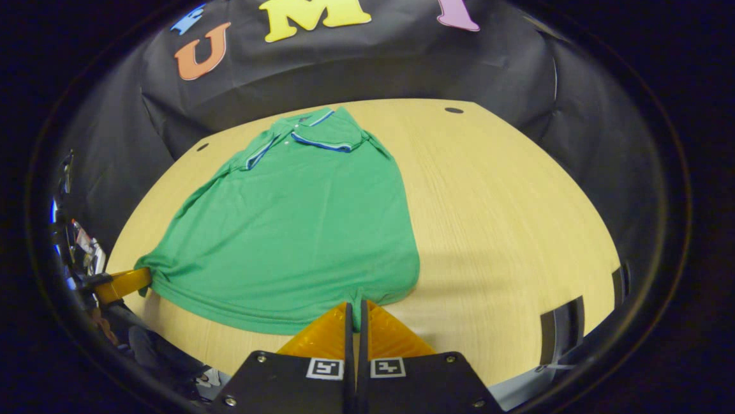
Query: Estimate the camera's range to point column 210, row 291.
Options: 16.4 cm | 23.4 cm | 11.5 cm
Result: 16.4 cm
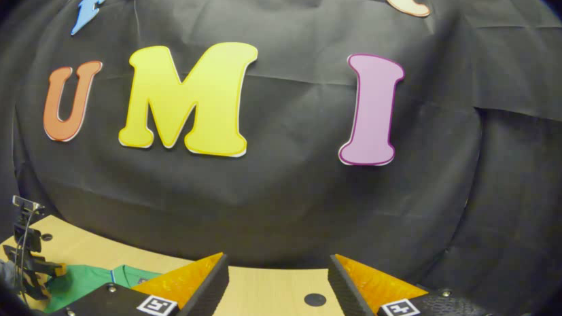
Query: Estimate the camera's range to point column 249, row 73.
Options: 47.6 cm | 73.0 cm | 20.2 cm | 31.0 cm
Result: 47.6 cm
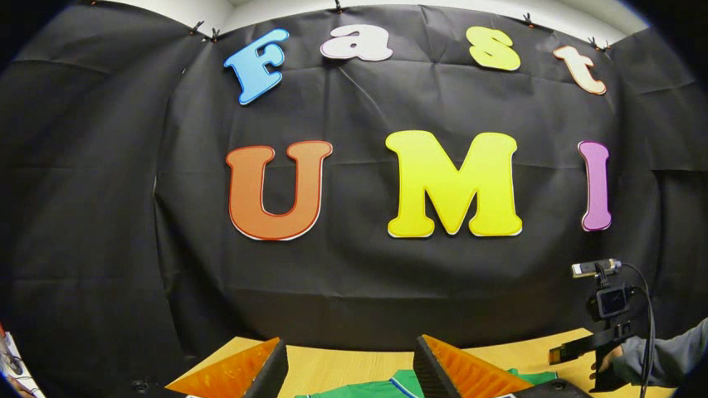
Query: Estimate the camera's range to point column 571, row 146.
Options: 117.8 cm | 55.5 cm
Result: 55.5 cm
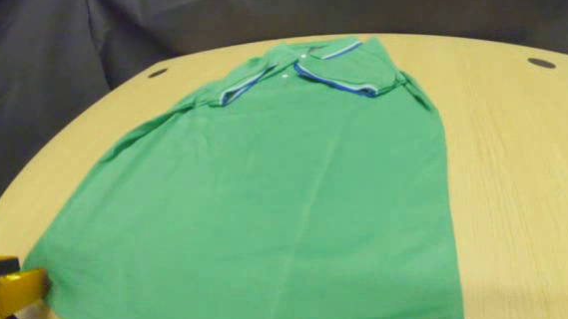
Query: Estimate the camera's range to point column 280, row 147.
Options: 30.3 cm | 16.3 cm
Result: 30.3 cm
